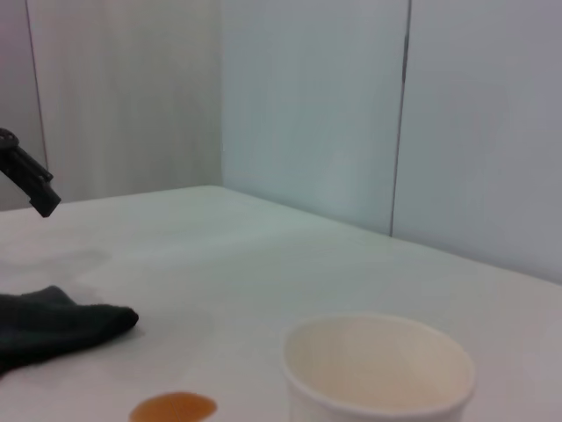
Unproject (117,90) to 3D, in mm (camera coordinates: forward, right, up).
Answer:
(1032, -327, 236)

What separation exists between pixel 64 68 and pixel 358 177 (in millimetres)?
763

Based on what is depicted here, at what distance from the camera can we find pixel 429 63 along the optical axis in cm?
55.3

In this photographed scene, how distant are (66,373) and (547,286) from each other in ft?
1.318

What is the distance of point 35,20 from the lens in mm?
1138

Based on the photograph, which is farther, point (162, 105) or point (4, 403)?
point (162, 105)

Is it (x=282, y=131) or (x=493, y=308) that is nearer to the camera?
(x=493, y=308)

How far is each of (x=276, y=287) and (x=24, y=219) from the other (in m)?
0.411

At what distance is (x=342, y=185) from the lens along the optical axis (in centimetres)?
68.1

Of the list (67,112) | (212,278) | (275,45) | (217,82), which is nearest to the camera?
(212,278)

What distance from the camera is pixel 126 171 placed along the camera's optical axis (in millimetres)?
1070

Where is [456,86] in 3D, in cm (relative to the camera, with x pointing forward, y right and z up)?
(53.5, 16.9, 12.6)

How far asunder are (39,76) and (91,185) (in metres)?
0.267

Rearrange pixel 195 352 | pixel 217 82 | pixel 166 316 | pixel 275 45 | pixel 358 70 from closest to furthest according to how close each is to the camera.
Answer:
pixel 195 352, pixel 166 316, pixel 358 70, pixel 275 45, pixel 217 82

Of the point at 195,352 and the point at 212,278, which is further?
the point at 212,278

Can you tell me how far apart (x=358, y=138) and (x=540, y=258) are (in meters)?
0.247

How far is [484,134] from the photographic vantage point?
521 mm

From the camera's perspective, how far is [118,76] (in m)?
1.021

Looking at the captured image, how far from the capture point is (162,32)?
930mm

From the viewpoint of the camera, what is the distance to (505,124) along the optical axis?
0.503 metres

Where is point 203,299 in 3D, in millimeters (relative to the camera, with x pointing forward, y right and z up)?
(463, -73, -75)

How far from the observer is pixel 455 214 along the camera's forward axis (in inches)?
22.09

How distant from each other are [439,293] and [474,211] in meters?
0.119
